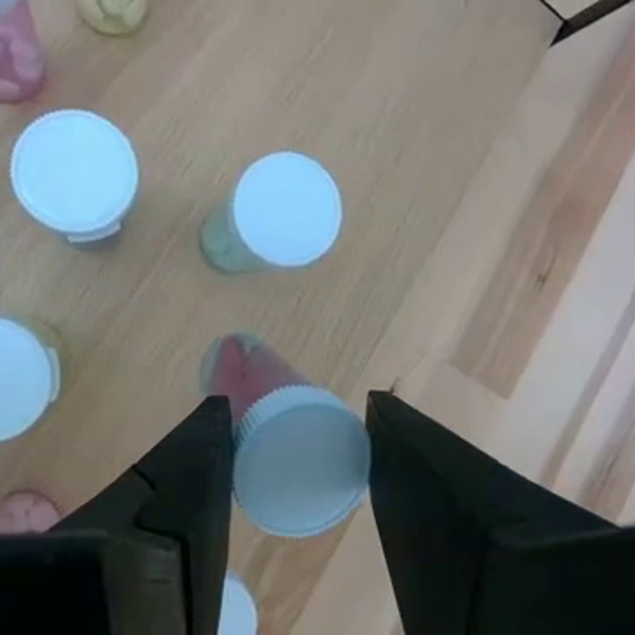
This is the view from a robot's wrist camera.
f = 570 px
**Question:** Before the grasp: does the white cap at 302,447 fit within a 1 cm grip aperture?
**Answer:** Nope.

**Question:** So how far away from us is the white cap at 302,447 in this picture (cm)?
**Answer:** 9.6

